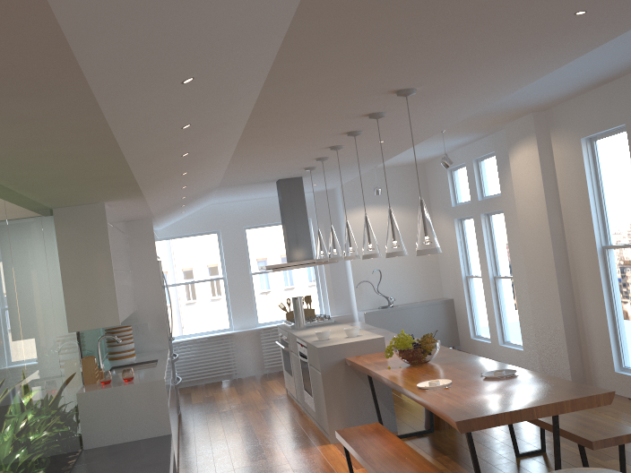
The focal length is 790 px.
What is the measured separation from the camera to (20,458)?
415 cm

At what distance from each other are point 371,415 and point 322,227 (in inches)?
203

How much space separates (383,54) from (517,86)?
1674 millimetres

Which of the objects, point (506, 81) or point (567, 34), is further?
point (506, 81)

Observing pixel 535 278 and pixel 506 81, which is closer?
pixel 506 81

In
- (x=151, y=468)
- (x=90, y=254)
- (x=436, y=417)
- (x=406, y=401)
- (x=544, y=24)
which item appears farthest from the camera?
(x=406, y=401)

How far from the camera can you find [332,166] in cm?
844

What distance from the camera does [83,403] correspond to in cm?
628

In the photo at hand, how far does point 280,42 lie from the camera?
3.30 m

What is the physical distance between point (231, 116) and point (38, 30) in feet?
8.64

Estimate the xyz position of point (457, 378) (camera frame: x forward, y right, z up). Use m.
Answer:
(5.13, 0.92, -0.92)

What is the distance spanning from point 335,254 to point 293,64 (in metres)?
3.92

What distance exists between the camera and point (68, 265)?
6.30 meters

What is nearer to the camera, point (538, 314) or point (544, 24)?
point (544, 24)

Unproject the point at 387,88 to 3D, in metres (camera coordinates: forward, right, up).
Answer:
(4.58, 0.42, 0.86)

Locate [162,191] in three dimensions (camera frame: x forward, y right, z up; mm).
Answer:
(6628, -1262, 375)

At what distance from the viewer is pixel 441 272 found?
452 inches

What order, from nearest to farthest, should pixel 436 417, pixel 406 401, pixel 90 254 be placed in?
1. pixel 90 254
2. pixel 436 417
3. pixel 406 401

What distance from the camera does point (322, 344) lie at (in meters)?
7.01

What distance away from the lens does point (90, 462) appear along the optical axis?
19.0ft

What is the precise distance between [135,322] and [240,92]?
535 centimetres

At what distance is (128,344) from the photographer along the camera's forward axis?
804cm

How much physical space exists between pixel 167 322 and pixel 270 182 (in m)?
1.97
